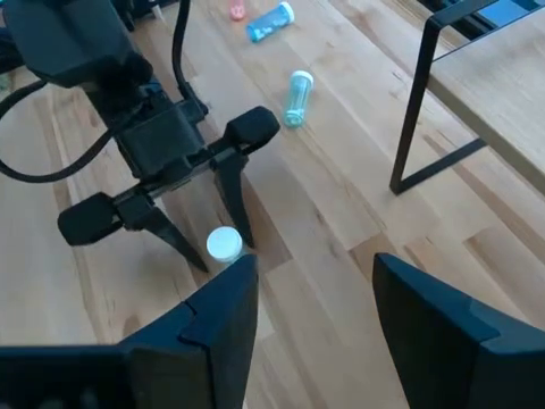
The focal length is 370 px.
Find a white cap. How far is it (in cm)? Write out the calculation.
Pixel: (225, 243)
Opposite edges: (207, 244), (242, 244)
Span in the image = 242 − 207 = 35 px
True span ≈ 2.7 cm
Distance from the camera = focal length × true span ÷ span in the image = 370 × 2.7 ÷ 35 = 28.5 cm
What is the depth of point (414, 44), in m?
0.450
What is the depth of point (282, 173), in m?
0.378
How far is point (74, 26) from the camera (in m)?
0.205
